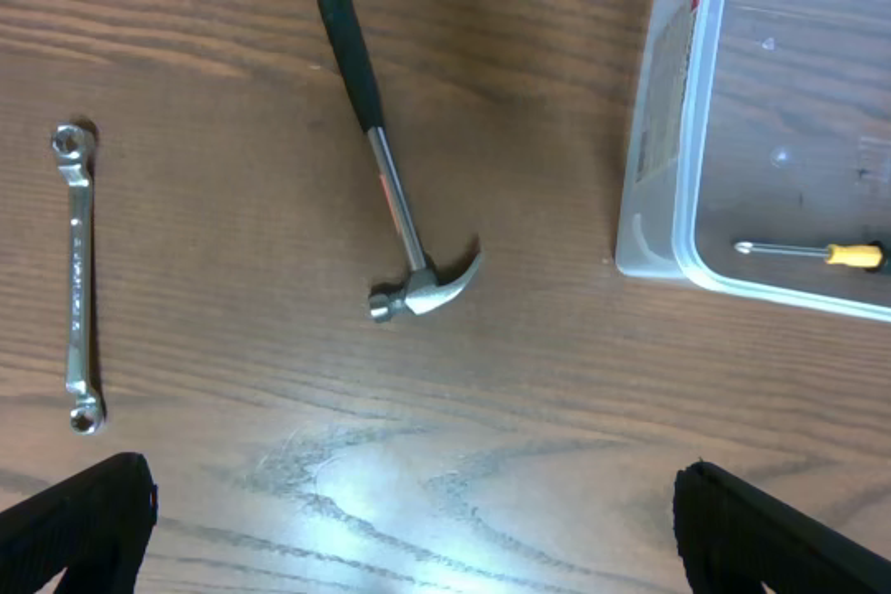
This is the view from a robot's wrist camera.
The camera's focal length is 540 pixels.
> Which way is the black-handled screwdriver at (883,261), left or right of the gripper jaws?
right
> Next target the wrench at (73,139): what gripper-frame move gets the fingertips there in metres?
0.187 metres to the left, 0.022 metres up and 0.228 metres forward
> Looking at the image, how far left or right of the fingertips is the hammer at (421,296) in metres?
0.003 metres to the right
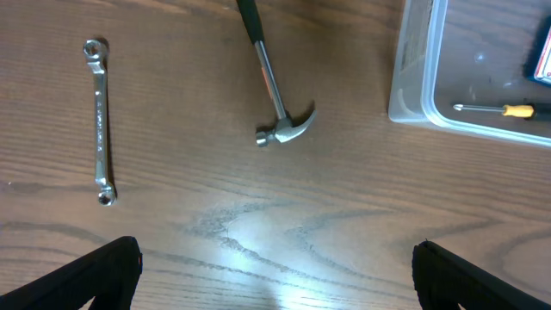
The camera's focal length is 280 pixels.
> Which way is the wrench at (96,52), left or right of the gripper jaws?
left
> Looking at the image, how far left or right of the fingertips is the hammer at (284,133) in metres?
0.007 metres to the right
